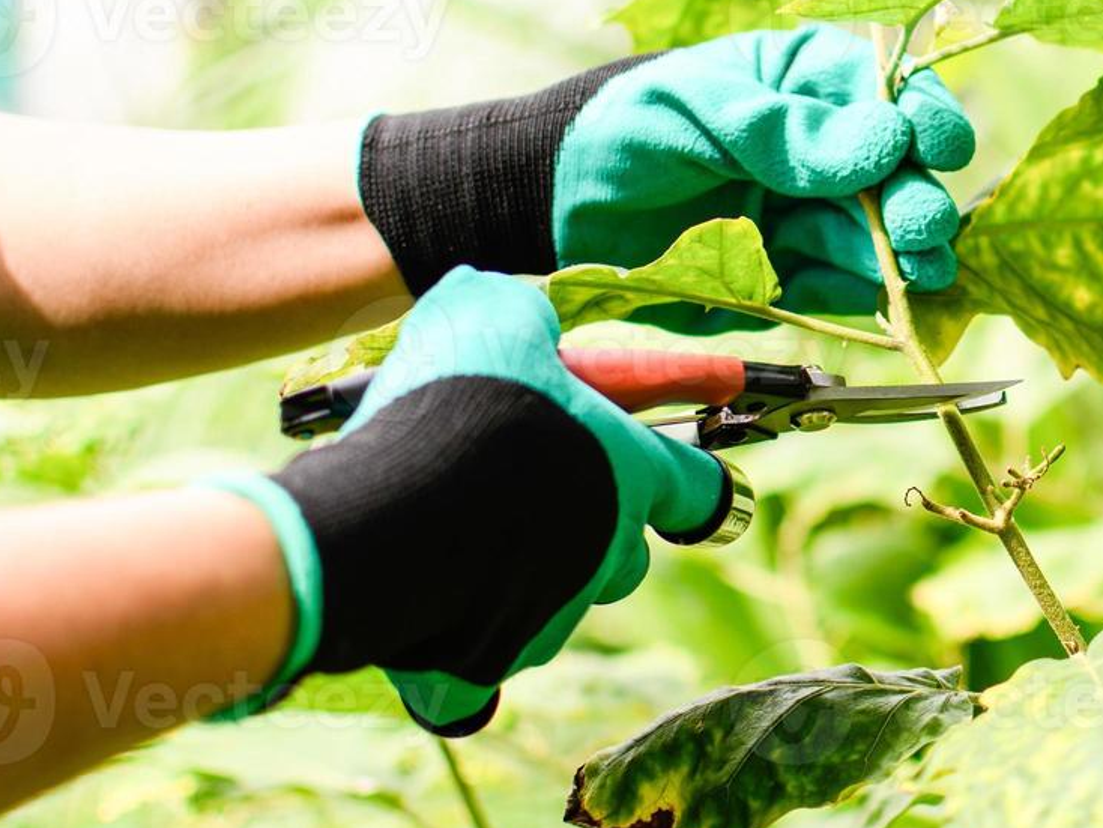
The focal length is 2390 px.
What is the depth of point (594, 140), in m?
0.761
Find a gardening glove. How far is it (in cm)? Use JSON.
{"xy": [679, 172], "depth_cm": 75.3}
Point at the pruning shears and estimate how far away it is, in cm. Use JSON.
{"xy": [713, 400], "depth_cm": 69.2}
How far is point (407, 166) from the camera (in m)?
0.795
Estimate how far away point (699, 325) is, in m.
0.770
